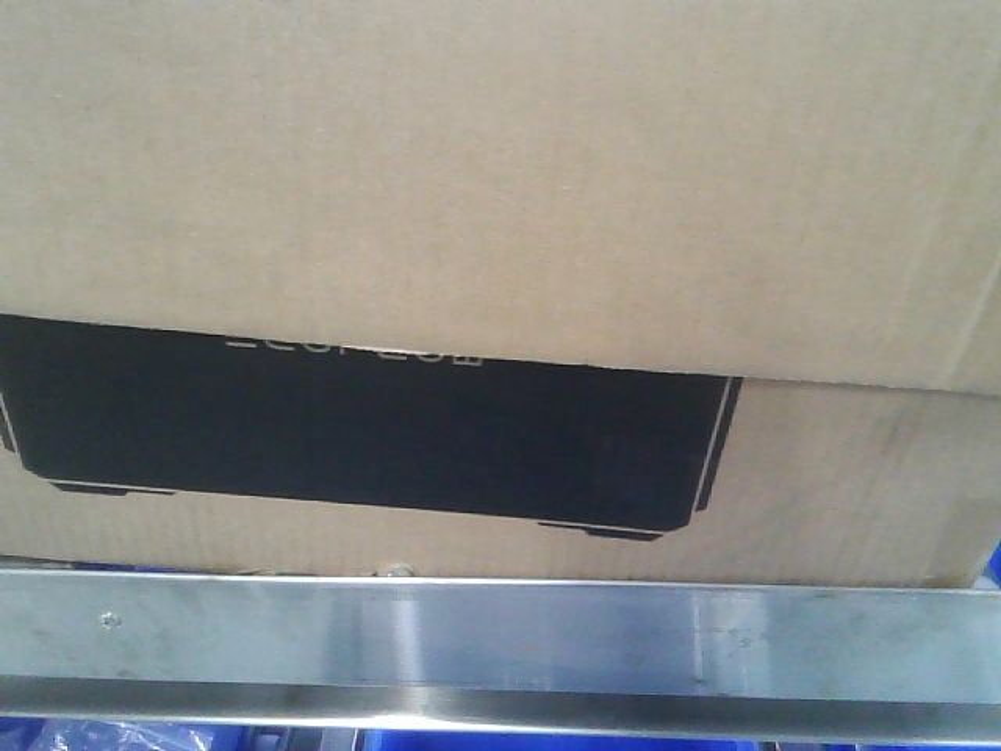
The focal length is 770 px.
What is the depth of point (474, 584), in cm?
30.0
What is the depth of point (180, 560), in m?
0.305
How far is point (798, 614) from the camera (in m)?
0.298
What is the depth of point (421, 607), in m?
0.306
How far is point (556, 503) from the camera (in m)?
0.281
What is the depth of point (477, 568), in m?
0.299
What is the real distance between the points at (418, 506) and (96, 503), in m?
0.122
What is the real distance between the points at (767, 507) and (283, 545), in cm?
18.2
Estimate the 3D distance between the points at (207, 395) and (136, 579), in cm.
9.5
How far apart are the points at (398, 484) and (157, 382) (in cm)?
8.9
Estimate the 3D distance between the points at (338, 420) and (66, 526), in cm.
12.4
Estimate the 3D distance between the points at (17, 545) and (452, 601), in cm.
17.4
